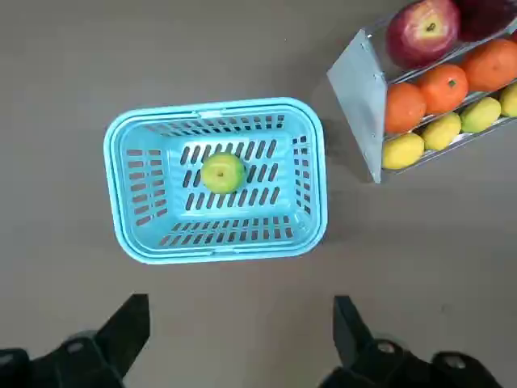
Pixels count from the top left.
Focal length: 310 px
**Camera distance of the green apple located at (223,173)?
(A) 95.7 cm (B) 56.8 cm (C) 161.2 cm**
(B) 56.8 cm

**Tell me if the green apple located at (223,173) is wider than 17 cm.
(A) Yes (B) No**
(B) No

